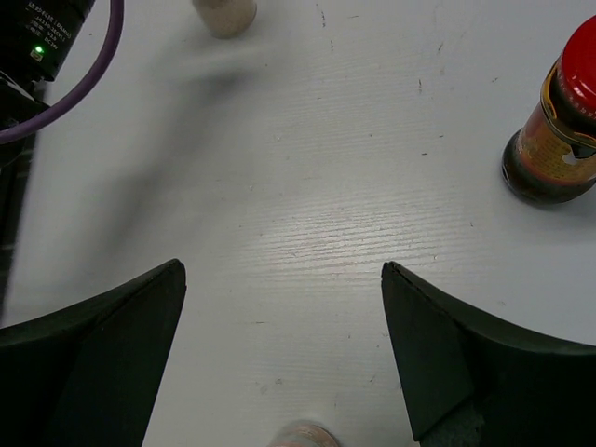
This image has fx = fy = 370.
Left/right offset of the red-capped jar seen at column 549, row 158 with respect to the end effector? A rough figure will do. Reply in plain English.
=> About 16 centimetres right.
Robot, how far forward along the approach axis is the red-capped jar seen at column 549, row 158 from your fingertips? A rough figure will do. Reply in plain English.
=> Looks like 10 centimetres.
